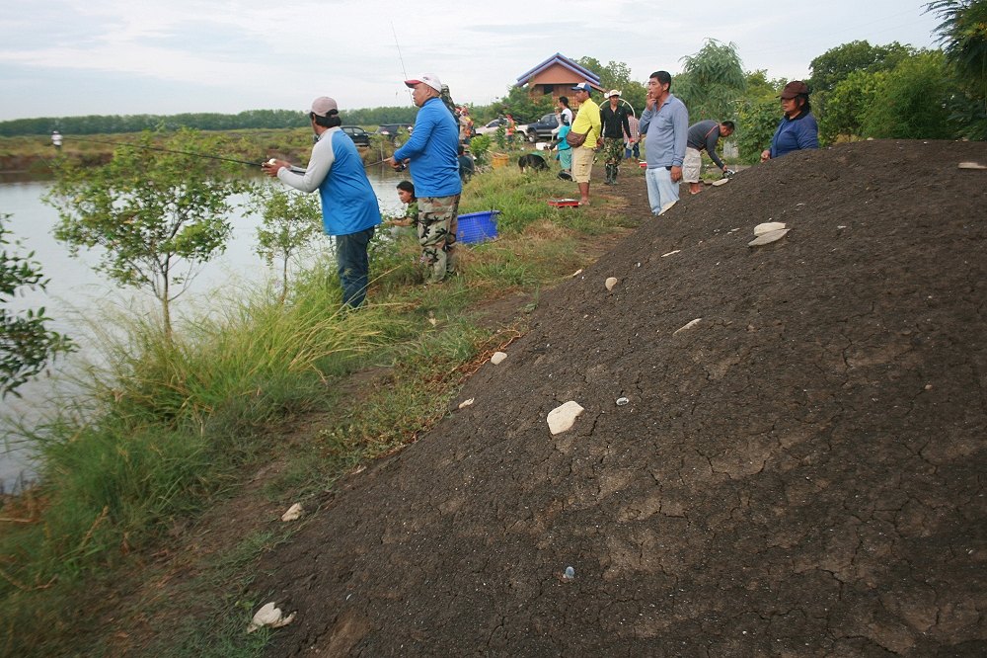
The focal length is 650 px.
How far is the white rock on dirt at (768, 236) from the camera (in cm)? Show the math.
Edge pixels: (748, 244), (789, 230)
Actual size ≈ 20.5 cm
Size in pixels = √((789 − 748)² + (244 − 230)²) = 43 px
Depth = focal length × actual size ÷ size in pixels = 650 × 20.5 ÷ 43 = 309.9 cm
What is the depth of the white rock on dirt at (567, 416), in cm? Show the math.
Edge pixels: (547, 426), (583, 407)
Actual size ≈ 15.3 cm
Size in pixels = √((583 − 547)² + (426 − 407)²) = 41 px
Depth = focal length × actual size ÷ size in pixels = 650 × 15.3 ÷ 41 = 242.6 cm
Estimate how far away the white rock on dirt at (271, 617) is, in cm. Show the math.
Edge pixels: (249, 623), (295, 615)
Actual size ≈ 16.9 cm
Size in pixels = √((295 − 249)² + (623 − 615)²) = 47 px
Depth = focal length × actual size ÷ size in pixels = 650 × 16.9 ÷ 47 = 233.7 cm
